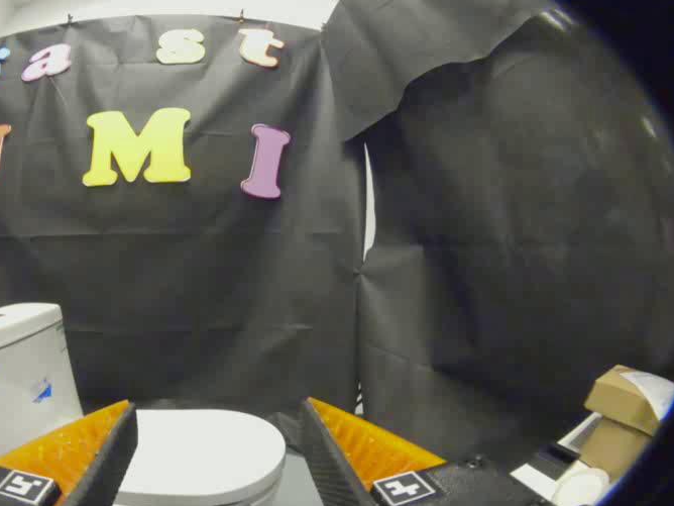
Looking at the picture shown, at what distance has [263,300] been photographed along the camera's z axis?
46.57 inches

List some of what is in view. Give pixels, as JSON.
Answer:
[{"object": "nearby toilet", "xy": [196, 477]}]

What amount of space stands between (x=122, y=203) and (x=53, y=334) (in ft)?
2.002

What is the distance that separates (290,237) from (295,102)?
24.48 inches

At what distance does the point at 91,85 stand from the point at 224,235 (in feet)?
2.865

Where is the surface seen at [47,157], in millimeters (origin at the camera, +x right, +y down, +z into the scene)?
(-942, -429, 743)

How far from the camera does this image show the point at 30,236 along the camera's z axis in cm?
73.3

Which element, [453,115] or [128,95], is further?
[128,95]

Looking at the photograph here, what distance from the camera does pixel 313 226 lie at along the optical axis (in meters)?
1.185

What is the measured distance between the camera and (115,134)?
0.861 m

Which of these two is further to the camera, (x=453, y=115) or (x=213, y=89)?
(x=213, y=89)

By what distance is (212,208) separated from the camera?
1050 mm

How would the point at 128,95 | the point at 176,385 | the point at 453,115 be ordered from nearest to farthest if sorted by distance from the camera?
the point at 453,115 → the point at 128,95 → the point at 176,385

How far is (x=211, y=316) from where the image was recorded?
1100 millimetres

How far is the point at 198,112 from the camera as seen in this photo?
3.255ft

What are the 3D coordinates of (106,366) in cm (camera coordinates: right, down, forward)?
(-83.0, 49.0, 91.5)

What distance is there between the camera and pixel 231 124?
41.86 inches

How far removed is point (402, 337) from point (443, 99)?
0.749 metres
